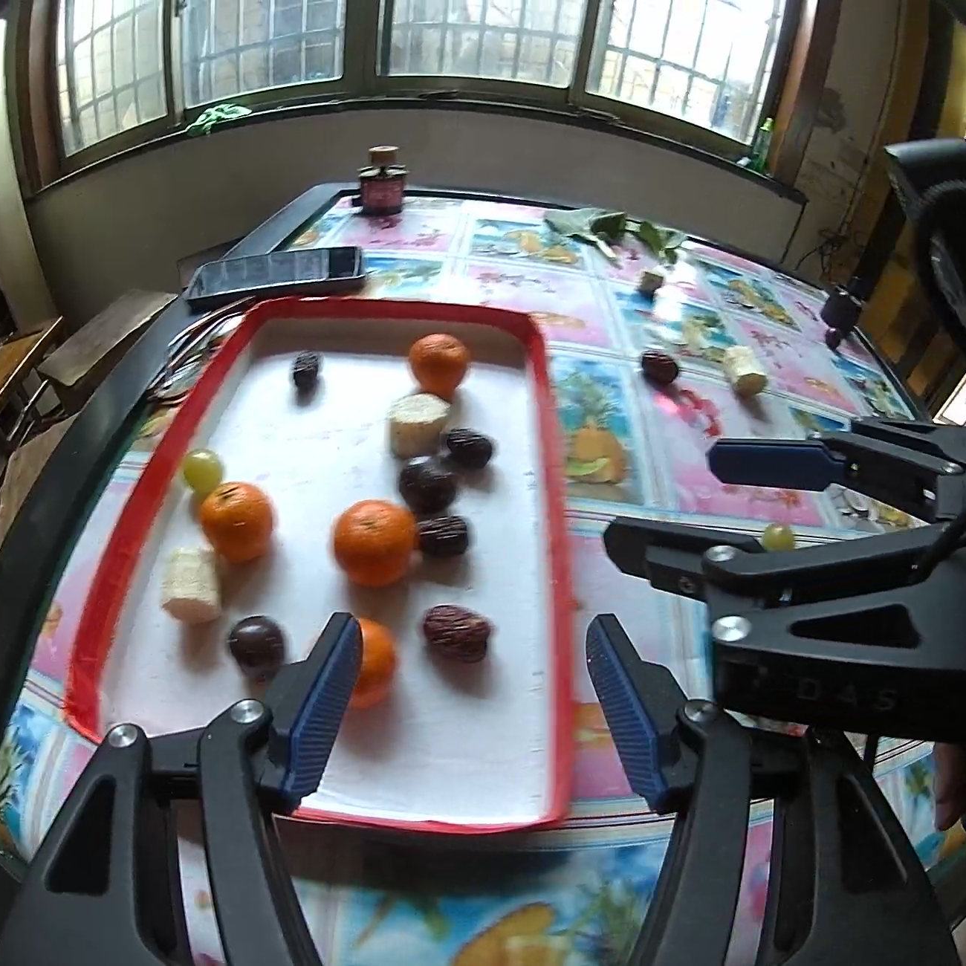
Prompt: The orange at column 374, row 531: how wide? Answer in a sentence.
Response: The width of the orange at column 374, row 531 is 3.3 cm.

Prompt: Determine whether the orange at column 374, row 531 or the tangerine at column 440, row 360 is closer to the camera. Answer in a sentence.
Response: Looking at the orange at column 374, row 531 and the tangerine at column 440, row 360, what sits nearer the lens is the orange.

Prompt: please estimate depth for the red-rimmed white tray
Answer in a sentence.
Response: The estimated depth of the red-rimmed white tray from the camera is 15.8 cm.

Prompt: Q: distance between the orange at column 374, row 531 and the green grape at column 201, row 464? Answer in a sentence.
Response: The distance of the orange at column 374, row 531 from the green grape at column 201, row 464 is about 10.7 cm.

